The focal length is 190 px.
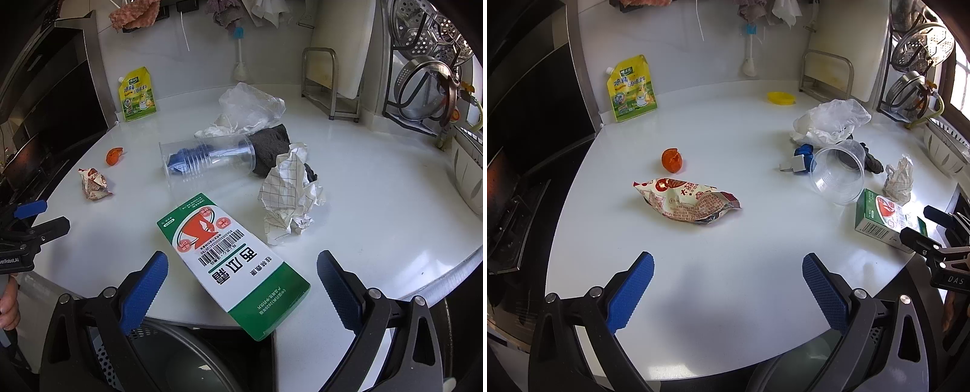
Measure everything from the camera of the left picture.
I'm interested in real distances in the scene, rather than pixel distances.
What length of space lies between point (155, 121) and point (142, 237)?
41.7cm

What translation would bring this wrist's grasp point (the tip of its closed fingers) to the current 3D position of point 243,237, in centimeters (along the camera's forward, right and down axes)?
(0.3, -0.1, -1.4)

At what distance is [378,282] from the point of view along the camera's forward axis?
0.384 feet

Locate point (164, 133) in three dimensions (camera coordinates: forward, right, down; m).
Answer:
(0.356, -0.168, -0.156)

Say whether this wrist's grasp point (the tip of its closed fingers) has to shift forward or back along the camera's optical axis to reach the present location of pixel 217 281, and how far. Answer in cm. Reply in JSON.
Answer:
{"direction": "back", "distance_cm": 1.9}

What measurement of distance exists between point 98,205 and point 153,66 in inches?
19.59

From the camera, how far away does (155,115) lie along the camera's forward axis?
19.29 inches

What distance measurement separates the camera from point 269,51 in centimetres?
40.4

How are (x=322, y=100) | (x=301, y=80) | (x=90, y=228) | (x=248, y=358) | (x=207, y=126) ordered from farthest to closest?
(x=301, y=80)
(x=322, y=100)
(x=207, y=126)
(x=90, y=228)
(x=248, y=358)

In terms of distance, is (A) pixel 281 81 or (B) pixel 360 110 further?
(A) pixel 281 81

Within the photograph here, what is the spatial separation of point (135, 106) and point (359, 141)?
2.124 feet

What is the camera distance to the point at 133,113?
1.630 feet

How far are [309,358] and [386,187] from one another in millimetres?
222

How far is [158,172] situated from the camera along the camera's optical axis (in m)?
0.25

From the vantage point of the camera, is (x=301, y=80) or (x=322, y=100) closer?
(x=322, y=100)

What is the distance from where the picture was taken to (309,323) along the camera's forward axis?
0.352ft

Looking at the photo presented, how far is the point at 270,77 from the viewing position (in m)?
0.47

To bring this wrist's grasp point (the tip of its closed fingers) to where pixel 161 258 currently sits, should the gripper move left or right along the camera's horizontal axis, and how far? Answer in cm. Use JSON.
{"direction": "left", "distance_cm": 5.0}

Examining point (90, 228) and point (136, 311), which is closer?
point (136, 311)

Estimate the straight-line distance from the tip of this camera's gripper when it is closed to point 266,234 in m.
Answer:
0.04

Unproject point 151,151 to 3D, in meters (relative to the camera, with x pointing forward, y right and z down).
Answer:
(0.304, -0.170, -0.101)

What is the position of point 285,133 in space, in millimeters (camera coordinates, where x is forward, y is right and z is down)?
(247, 61, -103)

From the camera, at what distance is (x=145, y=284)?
0.263 feet

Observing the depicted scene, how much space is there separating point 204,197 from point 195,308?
9.5 centimetres

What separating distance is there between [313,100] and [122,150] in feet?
1.61

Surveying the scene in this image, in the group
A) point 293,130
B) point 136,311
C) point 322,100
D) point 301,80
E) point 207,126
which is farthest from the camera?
point 301,80

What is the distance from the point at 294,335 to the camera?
102 mm
